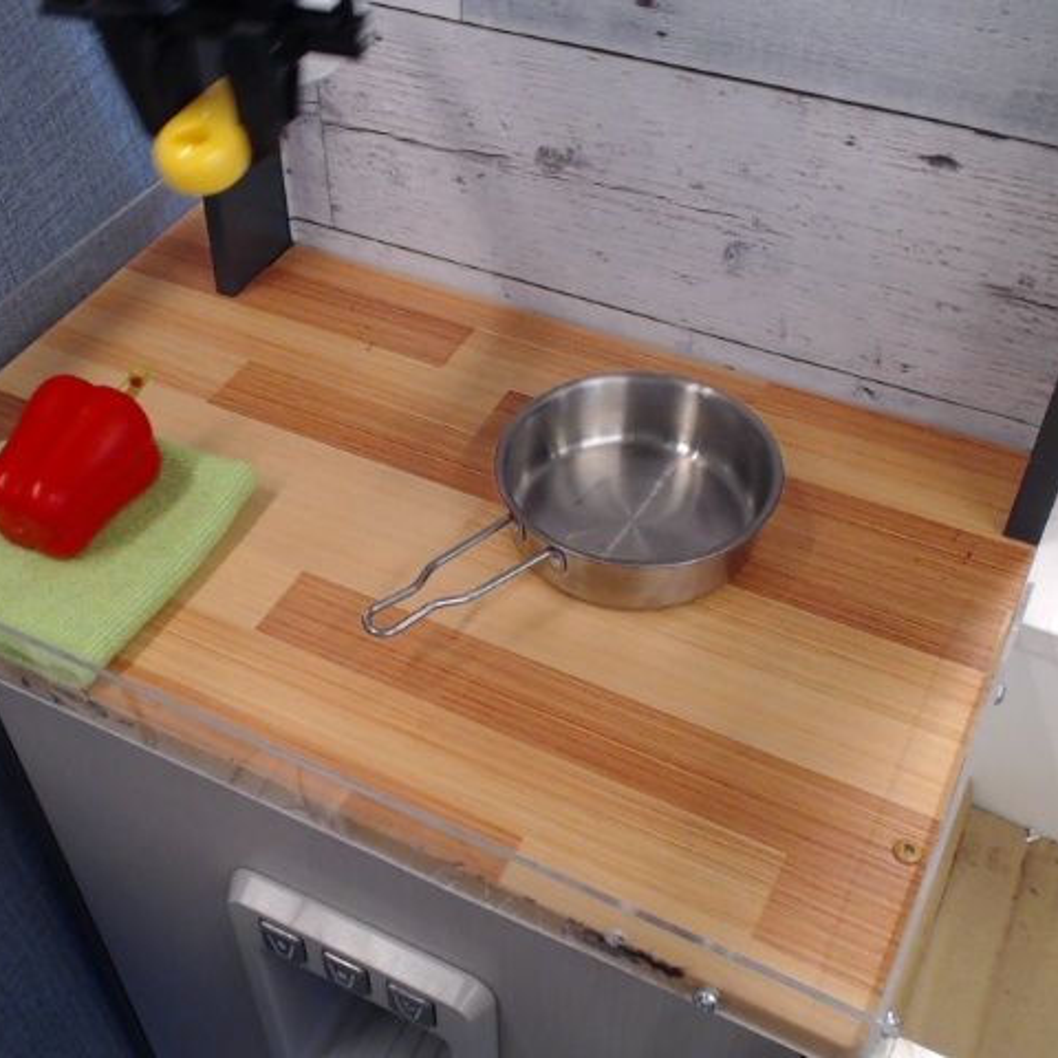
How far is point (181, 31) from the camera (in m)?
0.40
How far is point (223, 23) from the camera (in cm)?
38.9
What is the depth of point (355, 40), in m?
0.38
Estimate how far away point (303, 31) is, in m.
0.38
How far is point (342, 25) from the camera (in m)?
0.38
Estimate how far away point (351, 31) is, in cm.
38.0
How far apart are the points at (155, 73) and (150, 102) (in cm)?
0.9
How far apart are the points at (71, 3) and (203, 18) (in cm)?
4.3
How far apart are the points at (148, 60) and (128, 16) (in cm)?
1.8
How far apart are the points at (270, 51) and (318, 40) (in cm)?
1.4
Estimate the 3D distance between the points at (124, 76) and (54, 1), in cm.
2.9
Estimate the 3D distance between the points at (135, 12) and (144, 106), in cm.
3.2
